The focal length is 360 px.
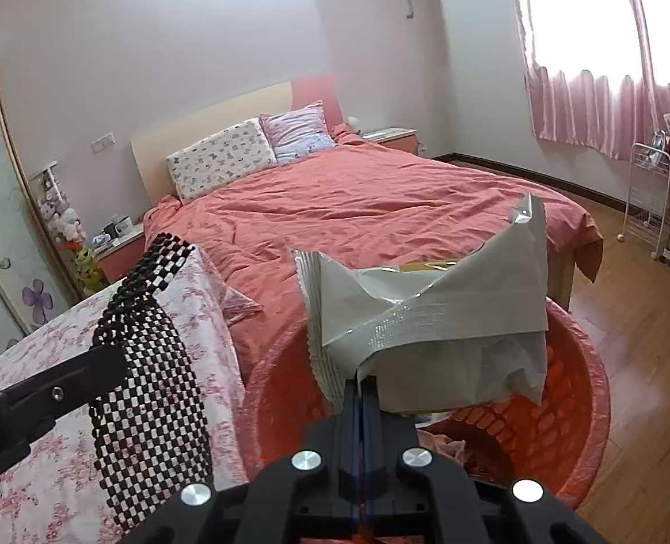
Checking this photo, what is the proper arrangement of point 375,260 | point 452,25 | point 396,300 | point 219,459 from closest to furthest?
point 396,300 → point 219,459 → point 375,260 → point 452,25

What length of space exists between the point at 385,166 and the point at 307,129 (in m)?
0.95

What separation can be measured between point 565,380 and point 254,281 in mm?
813

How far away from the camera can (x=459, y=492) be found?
6.1 cm

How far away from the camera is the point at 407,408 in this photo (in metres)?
0.12

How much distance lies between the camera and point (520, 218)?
0.463 ft

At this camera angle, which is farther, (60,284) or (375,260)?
(60,284)

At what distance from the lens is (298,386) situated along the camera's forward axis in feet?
1.05

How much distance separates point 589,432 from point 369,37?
10.228 ft

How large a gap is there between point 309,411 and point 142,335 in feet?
0.74

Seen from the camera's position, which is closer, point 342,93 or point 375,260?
point 375,260

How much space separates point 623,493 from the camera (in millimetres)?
562

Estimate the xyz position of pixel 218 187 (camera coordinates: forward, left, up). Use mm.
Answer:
(2172, 757, 556)

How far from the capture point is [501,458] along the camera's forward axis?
36.9 cm

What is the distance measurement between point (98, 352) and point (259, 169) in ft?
7.45

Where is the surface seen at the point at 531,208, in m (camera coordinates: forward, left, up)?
(0.143, -0.089, 0.031)

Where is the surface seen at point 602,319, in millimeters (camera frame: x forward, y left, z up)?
(1113, -1066, -165)

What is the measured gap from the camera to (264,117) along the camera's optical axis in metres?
2.32

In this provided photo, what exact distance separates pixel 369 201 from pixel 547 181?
186.9 centimetres

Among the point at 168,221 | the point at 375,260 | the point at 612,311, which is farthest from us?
the point at 168,221

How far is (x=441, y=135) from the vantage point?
10.158 feet

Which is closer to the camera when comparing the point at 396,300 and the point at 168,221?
the point at 396,300

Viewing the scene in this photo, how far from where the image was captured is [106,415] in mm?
117
